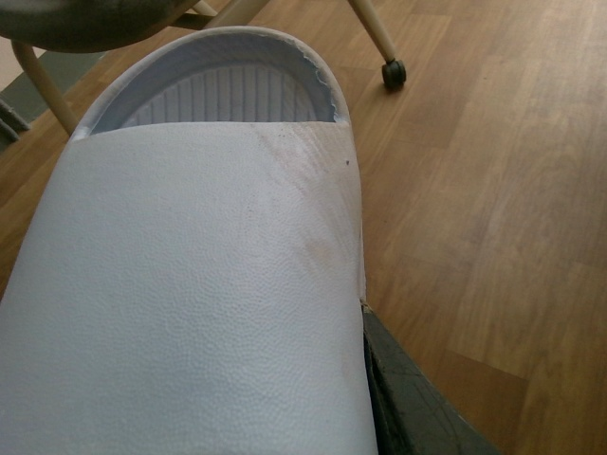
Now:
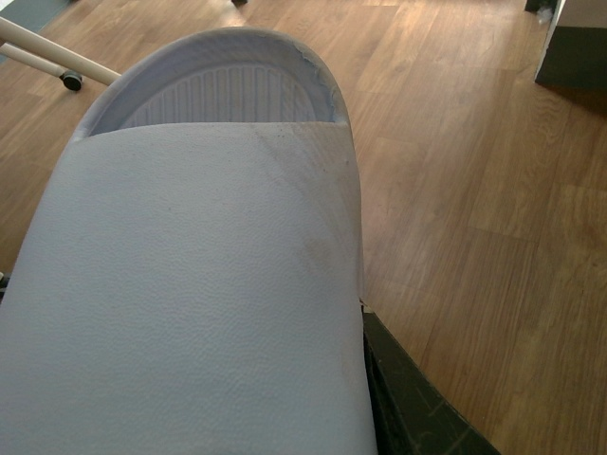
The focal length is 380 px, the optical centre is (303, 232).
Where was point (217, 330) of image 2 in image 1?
moved
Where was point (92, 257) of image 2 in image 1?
moved
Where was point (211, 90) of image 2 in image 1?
moved
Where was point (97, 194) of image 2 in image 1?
moved
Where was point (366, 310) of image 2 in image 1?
on the gripper
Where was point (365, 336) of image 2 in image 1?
on the gripper
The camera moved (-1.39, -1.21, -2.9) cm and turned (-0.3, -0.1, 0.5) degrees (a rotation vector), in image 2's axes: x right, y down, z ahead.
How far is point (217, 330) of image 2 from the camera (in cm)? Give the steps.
In image 1: it moved, so can't triangulate
Depth by eye ≈ 6.1 cm
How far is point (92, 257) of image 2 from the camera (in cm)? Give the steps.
In image 1: it moved, so can't triangulate
Depth by eye ≈ 6.7 cm
